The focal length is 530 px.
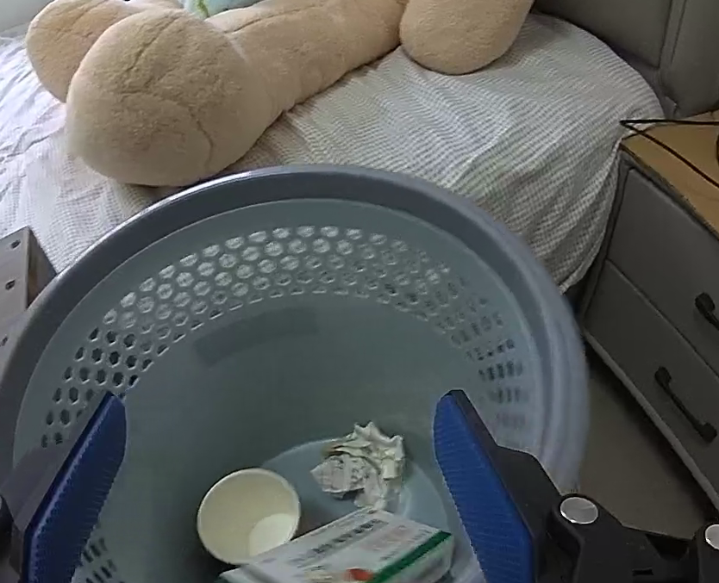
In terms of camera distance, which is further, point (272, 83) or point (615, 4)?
point (615, 4)

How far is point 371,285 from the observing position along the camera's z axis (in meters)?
0.33

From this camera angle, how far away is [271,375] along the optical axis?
38.4 centimetres

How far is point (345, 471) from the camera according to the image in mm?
406

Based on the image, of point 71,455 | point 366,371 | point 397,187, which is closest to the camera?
point 71,455

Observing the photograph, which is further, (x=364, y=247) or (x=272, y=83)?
(x=272, y=83)

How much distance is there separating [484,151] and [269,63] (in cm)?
24.8

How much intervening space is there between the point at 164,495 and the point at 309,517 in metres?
0.12

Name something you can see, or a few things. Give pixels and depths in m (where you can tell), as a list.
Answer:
- paper cup (246, 516): 0.340 m
- green-and-white carton (346, 568)
- grey-blue perforated trash basket (190, 215): 0.289 m
- crumpled paper wad (360, 460): 0.408 m

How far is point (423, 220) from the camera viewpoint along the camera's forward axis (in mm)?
270

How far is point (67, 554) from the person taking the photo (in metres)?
0.07

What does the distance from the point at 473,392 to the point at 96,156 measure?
1.222 feet

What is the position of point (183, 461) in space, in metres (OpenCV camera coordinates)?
(-0.125, 0.125, 0.356)

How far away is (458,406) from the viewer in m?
0.11

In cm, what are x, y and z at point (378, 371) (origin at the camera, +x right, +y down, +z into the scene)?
(1.4, 5.7, 37.8)

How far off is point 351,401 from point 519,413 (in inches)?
8.26

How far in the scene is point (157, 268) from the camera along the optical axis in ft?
0.96

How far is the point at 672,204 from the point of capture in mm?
530
